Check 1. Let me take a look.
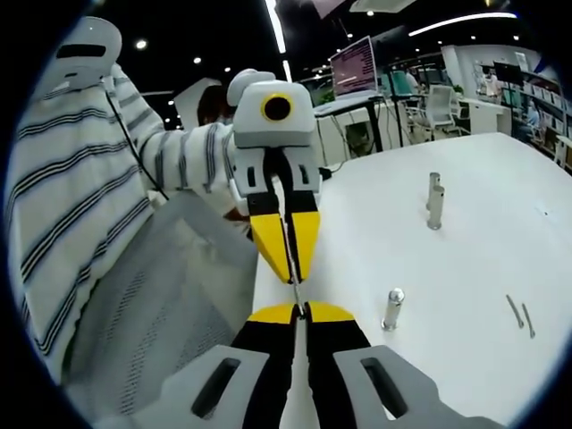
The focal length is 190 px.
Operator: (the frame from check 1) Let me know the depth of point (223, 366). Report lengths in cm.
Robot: Roughly 5 cm
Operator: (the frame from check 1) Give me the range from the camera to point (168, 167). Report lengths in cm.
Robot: Roughly 27 cm
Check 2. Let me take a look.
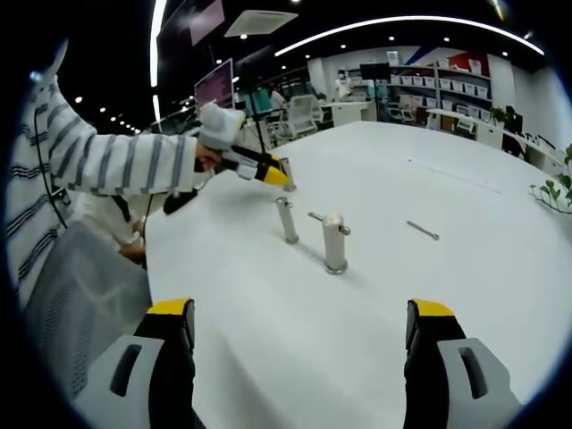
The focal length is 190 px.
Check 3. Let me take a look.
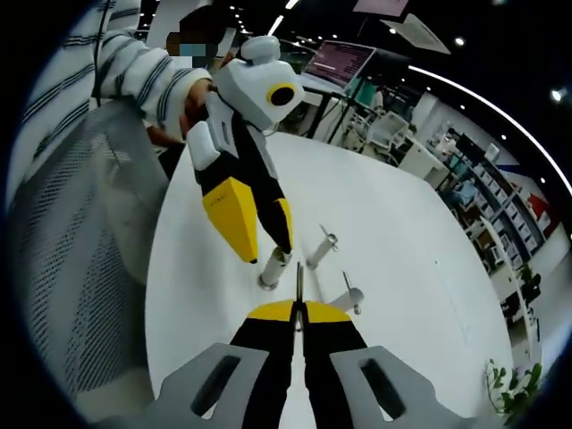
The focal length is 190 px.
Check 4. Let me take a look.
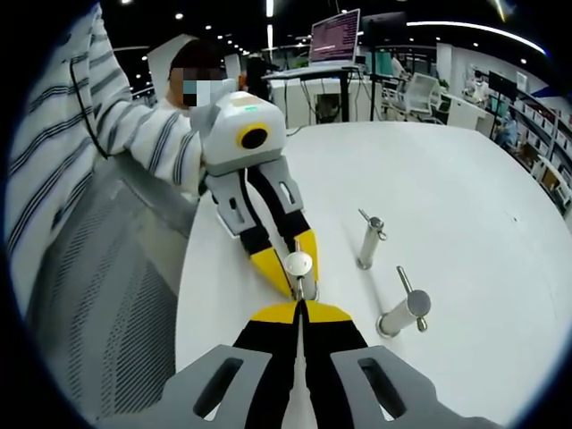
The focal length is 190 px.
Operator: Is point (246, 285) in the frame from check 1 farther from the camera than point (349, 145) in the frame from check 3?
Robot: No
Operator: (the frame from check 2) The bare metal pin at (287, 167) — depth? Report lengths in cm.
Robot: Roughly 34 cm
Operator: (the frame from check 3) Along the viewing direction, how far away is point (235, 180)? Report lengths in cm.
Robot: Roughly 10 cm
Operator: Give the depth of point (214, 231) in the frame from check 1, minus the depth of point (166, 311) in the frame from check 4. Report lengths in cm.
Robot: 10 cm
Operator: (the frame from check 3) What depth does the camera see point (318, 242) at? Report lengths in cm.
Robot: Roughly 29 cm
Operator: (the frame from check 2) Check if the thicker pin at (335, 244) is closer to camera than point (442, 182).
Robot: Yes
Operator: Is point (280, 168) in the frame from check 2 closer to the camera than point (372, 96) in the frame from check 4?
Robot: Yes
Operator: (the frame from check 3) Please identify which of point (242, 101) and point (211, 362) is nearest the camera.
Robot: Point (211, 362)
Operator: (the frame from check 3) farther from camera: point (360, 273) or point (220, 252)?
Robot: Point (360, 273)
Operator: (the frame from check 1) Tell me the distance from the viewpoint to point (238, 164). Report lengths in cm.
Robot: Roughly 16 cm
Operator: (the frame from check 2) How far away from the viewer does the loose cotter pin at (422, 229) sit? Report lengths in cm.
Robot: Roughly 21 cm
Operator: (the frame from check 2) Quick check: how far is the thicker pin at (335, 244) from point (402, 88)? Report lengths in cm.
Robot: Roughly 536 cm
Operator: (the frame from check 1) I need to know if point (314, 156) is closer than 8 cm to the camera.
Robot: No
